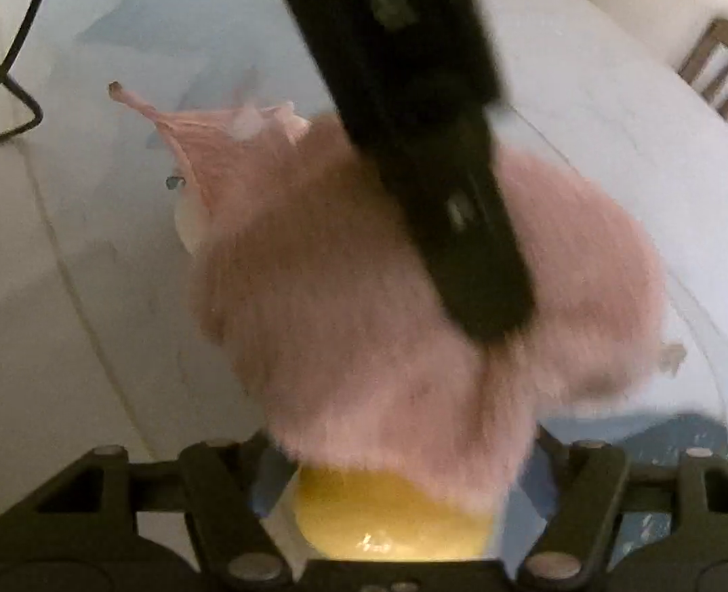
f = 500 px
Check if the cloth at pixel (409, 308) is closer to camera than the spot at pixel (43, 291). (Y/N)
Y.
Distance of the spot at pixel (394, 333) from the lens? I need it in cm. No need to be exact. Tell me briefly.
From the lens, the spot at pixel (394, 333) is about 10 cm away.
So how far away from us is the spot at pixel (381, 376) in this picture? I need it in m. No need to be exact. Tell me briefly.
From the viewpoint of this photo, the spot at pixel (381, 376) is 0.10 m away.
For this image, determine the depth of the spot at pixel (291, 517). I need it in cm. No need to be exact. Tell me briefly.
In camera coordinates, the spot at pixel (291, 517) has a depth of 17 cm.
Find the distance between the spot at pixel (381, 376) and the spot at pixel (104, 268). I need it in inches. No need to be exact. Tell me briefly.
Going straight from the spot at pixel (381, 376) to the spot at pixel (104, 268) covers 6 in.
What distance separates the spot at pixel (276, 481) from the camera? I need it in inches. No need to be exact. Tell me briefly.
The spot at pixel (276, 481) has a depth from the camera of 4 in.
